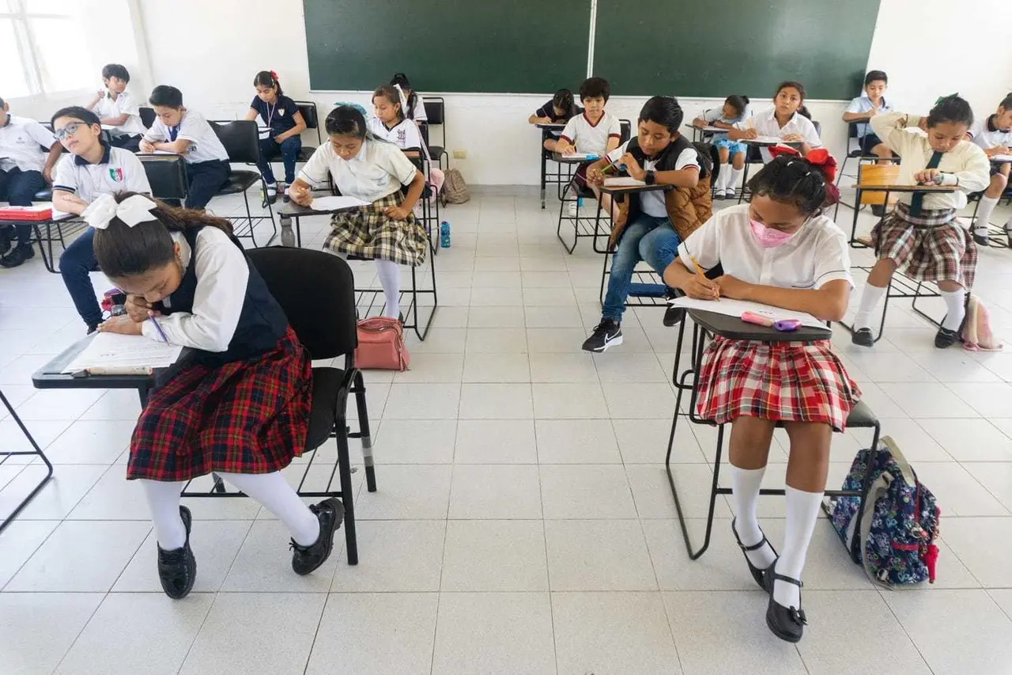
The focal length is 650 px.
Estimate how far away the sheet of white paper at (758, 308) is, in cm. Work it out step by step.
Edges: (667, 301), (825, 322)
Real size ~ 40.6 cm
Size in pixels = sqrt((825 - 667)**2 + (322 - 301)**2) = 159 px
Depth = focal length * real size / size in pixels = 650 * 40.6 / 159 = 166.0 cm
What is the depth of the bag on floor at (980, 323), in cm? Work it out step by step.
Edges: (969, 294), (995, 351)
Real size ~ 31.1 cm
Size in pixels = sqrt((995 - 969)**2 + (351 - 294)**2) = 63 px
Depth = focal length * real size / size in pixels = 650 * 31.1 / 63 = 320.9 cm
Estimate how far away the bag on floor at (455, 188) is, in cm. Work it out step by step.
Edges: (455, 168), (455, 204)
Real size ~ 34.5 cm
Size in pixels = 204 - 168 = 36 px
Depth = focal length * real size / size in pixels = 650 * 34.5 / 36 = 622.9 cm
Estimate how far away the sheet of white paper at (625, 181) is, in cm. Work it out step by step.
Edges: (603, 183), (645, 183)
Real size ~ 19.6 cm
Size in pixels = 645 - 603 = 42 px
Depth = focal length * real size / size in pixels = 650 * 19.6 / 42 = 303.3 cm
